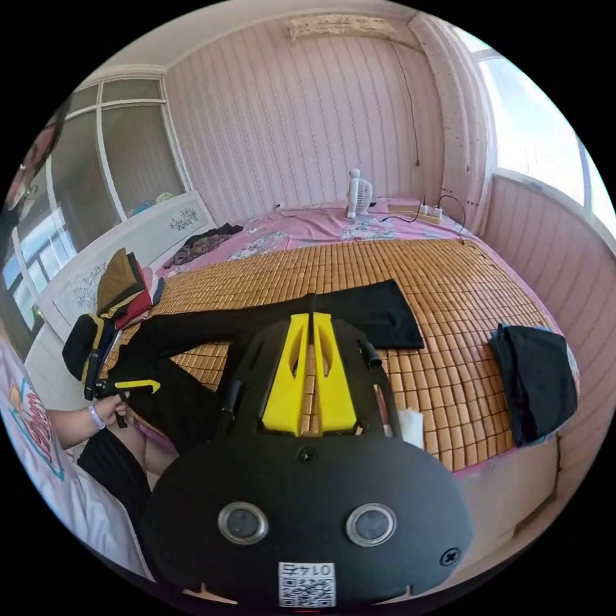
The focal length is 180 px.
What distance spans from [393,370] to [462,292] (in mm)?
376

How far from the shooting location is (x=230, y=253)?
108.6 cm

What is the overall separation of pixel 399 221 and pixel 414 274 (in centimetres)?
63.6

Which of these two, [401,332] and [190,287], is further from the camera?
[190,287]

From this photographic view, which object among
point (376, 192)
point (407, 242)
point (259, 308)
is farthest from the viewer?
point (376, 192)

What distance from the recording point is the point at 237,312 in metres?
0.584

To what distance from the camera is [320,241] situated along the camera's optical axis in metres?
0.891

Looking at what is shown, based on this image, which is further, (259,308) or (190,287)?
(190,287)

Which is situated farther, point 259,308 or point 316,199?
point 316,199

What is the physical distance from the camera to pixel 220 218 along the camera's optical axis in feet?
6.394

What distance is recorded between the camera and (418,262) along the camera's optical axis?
0.601 metres

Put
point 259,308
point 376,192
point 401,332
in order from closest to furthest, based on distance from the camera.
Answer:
point 401,332 → point 259,308 → point 376,192

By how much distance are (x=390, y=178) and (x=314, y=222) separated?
3.768ft

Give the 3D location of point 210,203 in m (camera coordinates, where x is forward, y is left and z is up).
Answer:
(1.809, 1.239, 1.382)

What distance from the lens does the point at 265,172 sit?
5.105 feet

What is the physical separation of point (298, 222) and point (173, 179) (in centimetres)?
184.2

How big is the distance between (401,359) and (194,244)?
1631mm

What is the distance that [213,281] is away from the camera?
0.819 metres

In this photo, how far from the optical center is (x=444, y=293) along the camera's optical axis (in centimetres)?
46.2

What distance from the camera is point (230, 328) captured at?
522 millimetres

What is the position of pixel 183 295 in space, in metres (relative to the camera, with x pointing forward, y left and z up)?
(0.783, 0.644, 0.095)

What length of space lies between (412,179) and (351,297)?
188.6 cm

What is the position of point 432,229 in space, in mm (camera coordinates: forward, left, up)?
(817, -698, 482)
